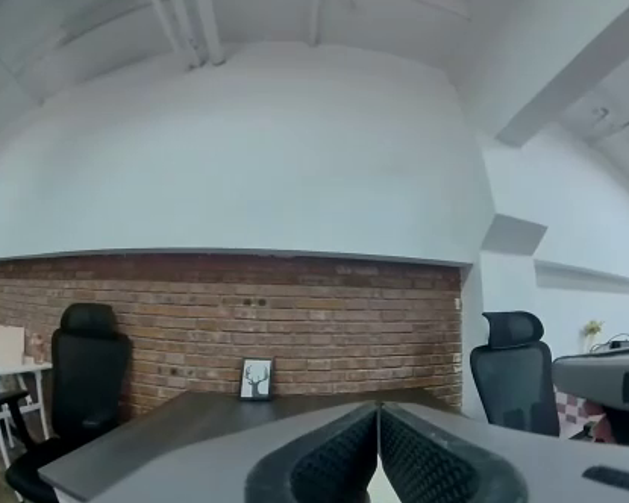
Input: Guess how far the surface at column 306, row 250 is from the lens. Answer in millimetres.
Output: About 1013 millimetres
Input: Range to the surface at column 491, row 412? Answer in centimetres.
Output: About 52.1 centimetres
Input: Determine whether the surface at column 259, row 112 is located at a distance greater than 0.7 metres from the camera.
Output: Yes
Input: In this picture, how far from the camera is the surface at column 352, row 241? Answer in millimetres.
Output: About 1018 millimetres
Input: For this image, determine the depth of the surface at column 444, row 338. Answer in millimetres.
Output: About 995 millimetres
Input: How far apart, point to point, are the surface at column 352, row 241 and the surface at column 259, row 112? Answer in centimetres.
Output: About 91.8 centimetres
